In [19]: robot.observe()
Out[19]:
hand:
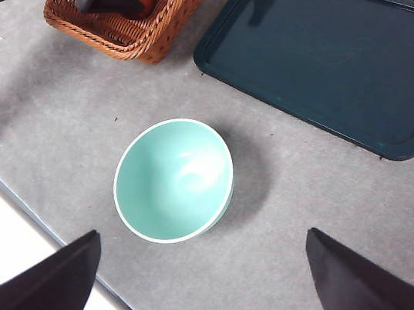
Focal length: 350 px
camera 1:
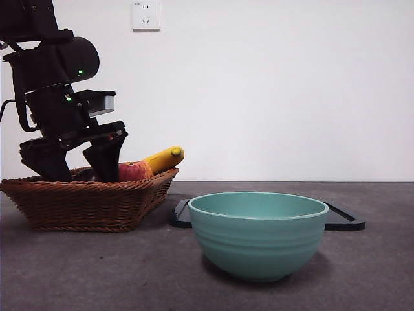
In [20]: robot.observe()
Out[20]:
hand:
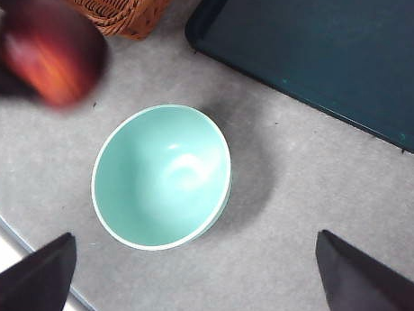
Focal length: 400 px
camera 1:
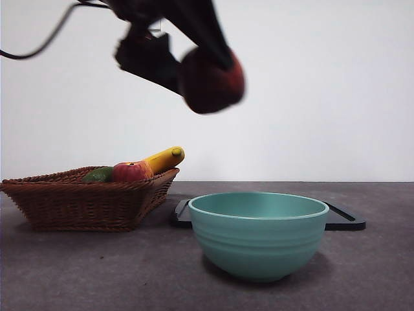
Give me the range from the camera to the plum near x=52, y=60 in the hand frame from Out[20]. Approx. 154 mm.
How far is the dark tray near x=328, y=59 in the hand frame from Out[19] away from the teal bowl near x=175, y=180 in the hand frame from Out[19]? Approx. 207 mm.
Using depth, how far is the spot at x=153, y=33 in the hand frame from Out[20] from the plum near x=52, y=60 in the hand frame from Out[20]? Approx. 303 mm.
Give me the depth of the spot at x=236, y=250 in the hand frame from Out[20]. Approx. 341 mm.
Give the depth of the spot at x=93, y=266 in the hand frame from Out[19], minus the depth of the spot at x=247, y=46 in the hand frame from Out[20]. -281 mm.
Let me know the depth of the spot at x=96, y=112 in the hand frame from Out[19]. Approx. 451 mm.
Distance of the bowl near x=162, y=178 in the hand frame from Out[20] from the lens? Approx. 378 mm.
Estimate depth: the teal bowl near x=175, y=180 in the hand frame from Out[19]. Approx. 378 mm.
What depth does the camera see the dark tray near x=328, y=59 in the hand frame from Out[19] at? Approx. 369 mm.
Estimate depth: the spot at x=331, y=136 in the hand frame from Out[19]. Approx. 343 mm.
